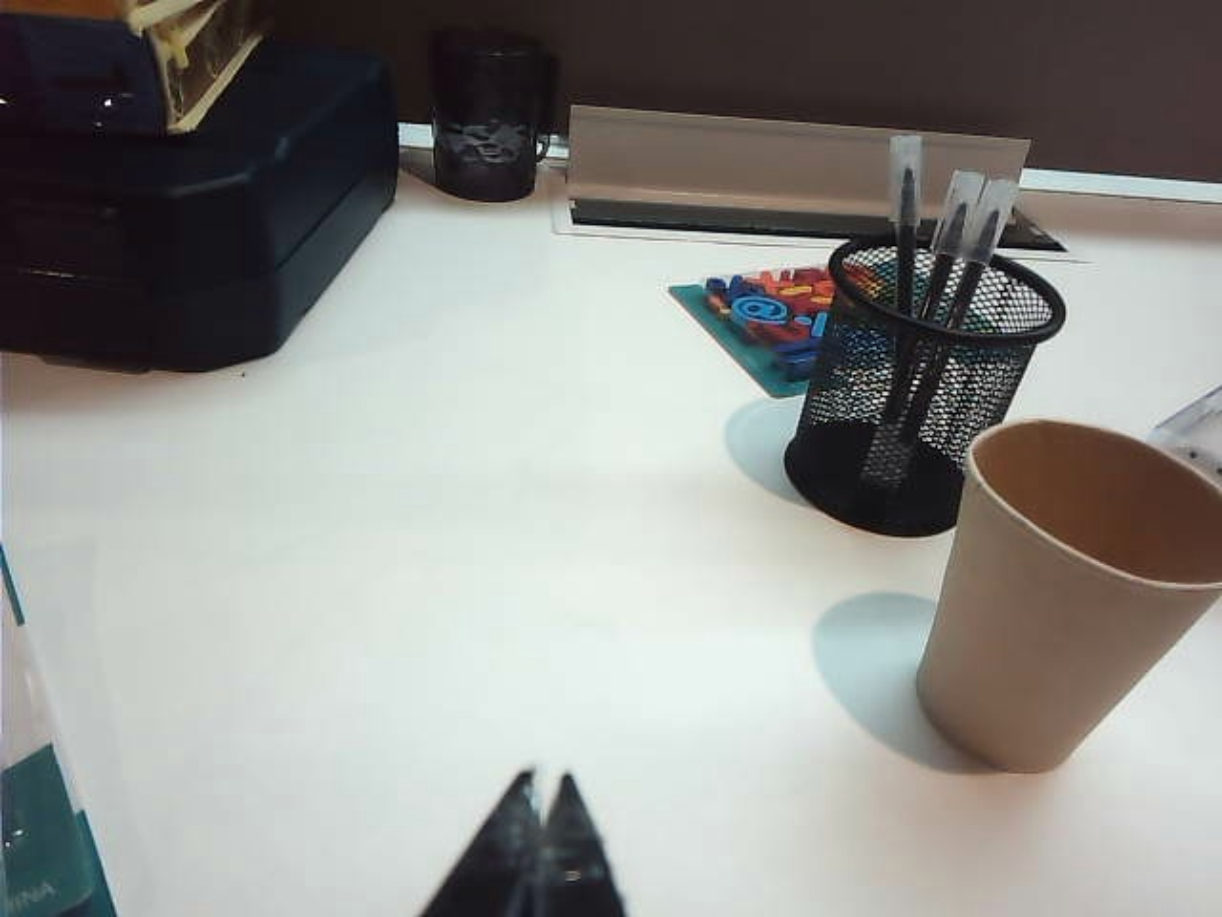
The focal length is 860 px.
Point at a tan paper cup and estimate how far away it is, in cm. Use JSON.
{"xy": [1077, 587], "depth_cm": 22.3}
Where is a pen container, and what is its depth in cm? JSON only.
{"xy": [923, 394], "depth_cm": 32.8}
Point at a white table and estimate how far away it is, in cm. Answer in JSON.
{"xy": [480, 575], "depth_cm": 32.2}
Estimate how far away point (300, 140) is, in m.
0.429
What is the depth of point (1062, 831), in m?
0.261
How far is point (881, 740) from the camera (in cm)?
28.1
